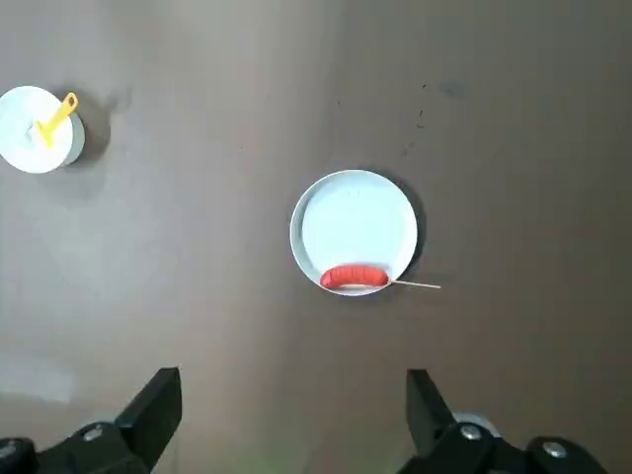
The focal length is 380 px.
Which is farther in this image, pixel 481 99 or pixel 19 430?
pixel 19 430

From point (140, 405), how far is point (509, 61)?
0.599 meters

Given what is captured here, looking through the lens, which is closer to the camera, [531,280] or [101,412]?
[531,280]

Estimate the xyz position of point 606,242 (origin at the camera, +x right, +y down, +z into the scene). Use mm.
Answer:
(420, 5, 550)

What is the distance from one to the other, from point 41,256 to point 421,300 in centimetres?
60.1

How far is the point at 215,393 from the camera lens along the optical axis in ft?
2.036

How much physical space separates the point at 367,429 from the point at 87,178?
1.942 feet

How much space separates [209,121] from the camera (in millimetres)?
561

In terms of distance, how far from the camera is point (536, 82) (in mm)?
527

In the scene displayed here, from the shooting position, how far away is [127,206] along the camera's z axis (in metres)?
0.586

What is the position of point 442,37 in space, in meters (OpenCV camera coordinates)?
(0.174, -0.280, 0.526)

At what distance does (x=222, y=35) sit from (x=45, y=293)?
1.616 feet

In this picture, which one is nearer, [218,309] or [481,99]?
[481,99]

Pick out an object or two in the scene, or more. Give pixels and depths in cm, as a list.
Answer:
- sausages [355,276]: 55.1 cm

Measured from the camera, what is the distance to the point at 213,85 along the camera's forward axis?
0.553 m

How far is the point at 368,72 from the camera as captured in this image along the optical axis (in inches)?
21.21

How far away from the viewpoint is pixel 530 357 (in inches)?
22.87

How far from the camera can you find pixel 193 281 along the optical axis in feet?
1.958
